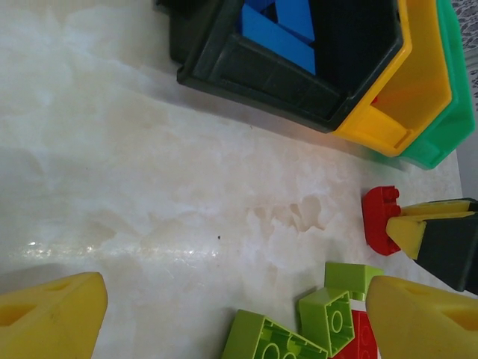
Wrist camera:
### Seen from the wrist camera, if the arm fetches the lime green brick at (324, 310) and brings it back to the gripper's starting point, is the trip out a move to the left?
No.

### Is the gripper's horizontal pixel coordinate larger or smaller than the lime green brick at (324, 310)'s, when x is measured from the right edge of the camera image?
Larger.

